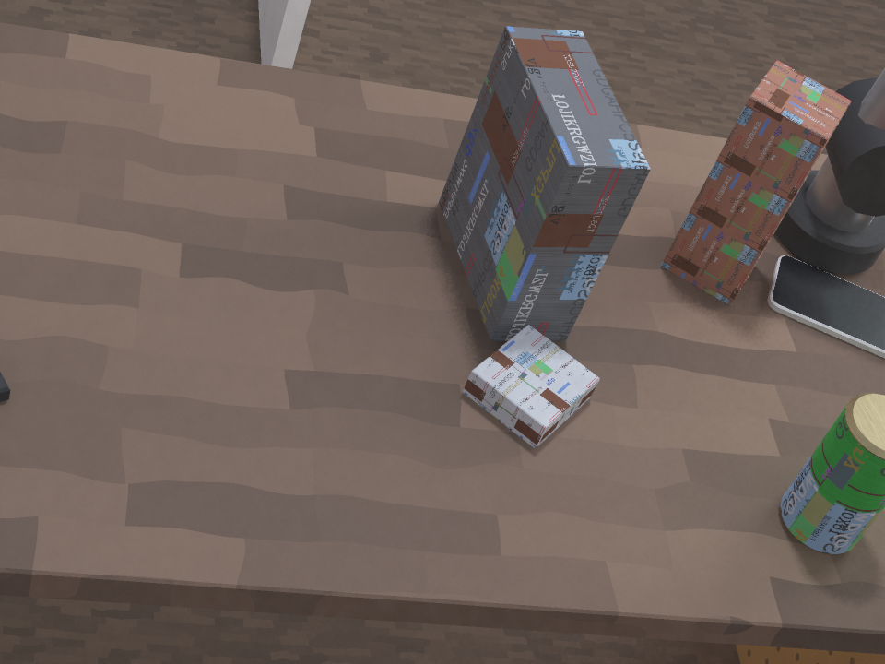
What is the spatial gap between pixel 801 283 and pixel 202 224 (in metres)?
0.538

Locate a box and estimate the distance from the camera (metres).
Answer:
(540, 183), 1.222 metres

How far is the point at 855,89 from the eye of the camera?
4.767 ft

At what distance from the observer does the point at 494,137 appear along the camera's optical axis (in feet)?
4.261

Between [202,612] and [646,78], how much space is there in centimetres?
146.8

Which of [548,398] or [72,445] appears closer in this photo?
[72,445]

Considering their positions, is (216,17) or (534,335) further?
(216,17)

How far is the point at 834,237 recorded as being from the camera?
1.477 metres

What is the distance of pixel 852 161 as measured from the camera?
141.0cm

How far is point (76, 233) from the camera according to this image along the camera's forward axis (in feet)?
4.144

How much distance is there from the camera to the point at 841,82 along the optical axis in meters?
3.171

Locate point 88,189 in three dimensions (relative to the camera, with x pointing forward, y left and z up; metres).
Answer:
(1.300, 0.282, 0.113)

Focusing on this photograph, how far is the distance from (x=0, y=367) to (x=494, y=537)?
0.371m

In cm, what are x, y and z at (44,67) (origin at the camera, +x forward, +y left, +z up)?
(138.5, 33.7, 22.4)

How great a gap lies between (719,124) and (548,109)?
1.800 metres

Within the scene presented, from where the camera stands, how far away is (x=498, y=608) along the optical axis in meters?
1.137

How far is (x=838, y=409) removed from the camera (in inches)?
54.07

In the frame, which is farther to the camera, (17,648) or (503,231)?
(17,648)
